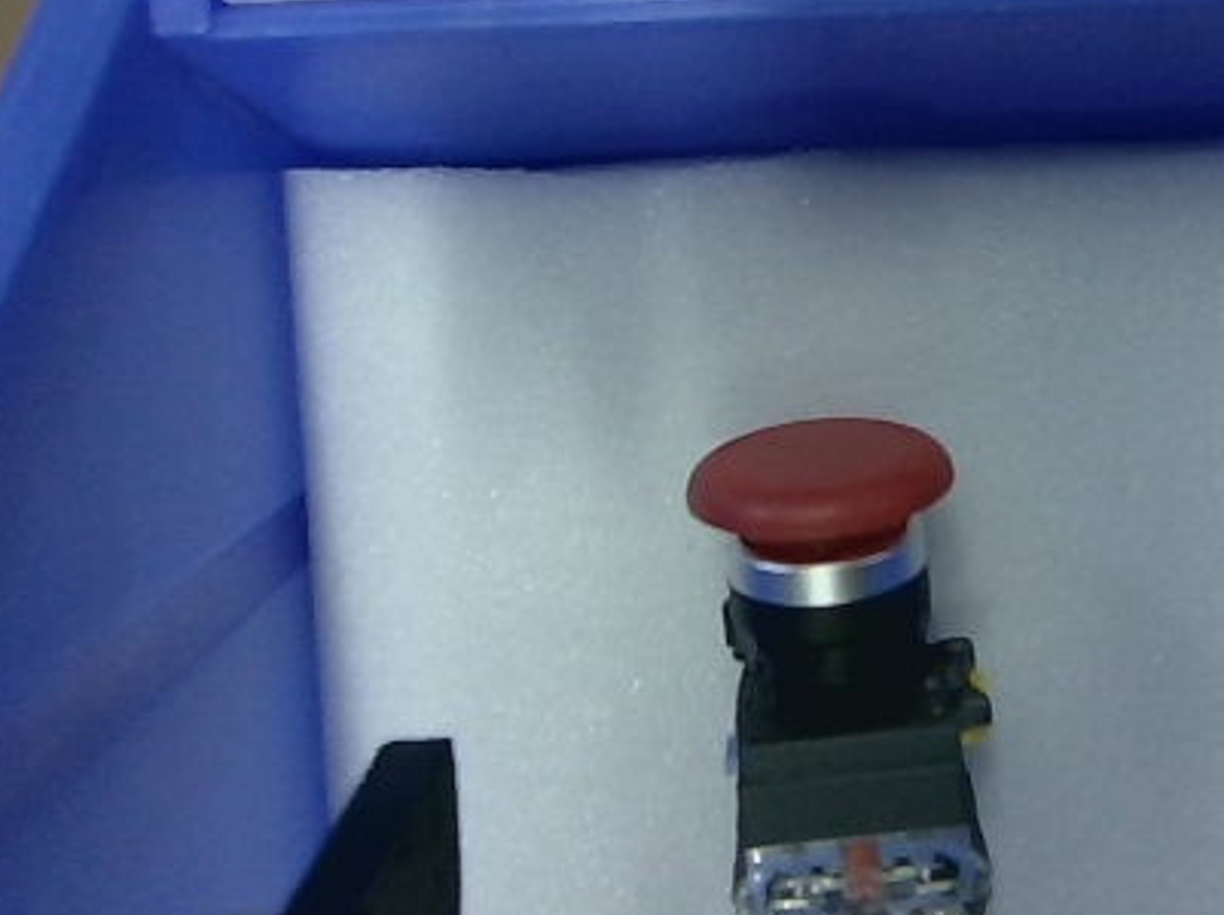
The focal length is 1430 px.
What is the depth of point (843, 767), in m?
0.201
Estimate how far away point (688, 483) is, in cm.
20.7
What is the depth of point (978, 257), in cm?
22.2
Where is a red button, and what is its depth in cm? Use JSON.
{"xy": [828, 489], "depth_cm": 19.9}
